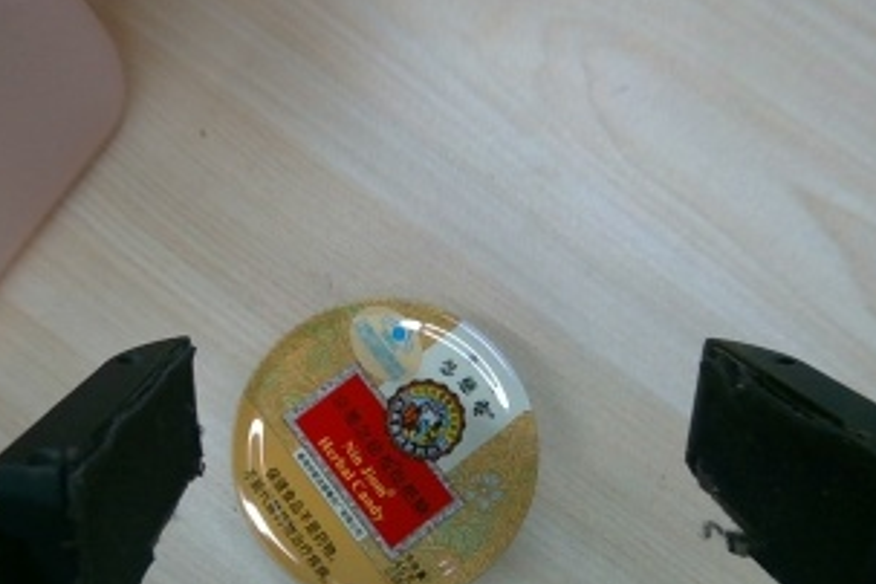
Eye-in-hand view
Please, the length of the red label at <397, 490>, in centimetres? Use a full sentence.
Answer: The actual length of the red label at <397, 490> is close to 3.6 centimetres.
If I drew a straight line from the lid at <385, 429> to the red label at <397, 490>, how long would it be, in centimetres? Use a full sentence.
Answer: The straight-line distance between the lid at <385, 429> and the red label at <397, 490> is 1.4 centimetres.
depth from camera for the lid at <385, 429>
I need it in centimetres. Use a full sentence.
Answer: By my estimate, the lid at <385, 429> is 14.2 centimetres from the camera.
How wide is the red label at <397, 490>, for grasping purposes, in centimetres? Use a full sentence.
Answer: The true width of the red label at <397, 490> is 1.5 centimetres.
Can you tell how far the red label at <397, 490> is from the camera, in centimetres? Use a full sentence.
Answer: The red label at <397, 490> sits 14.1 centimetres from the camera.
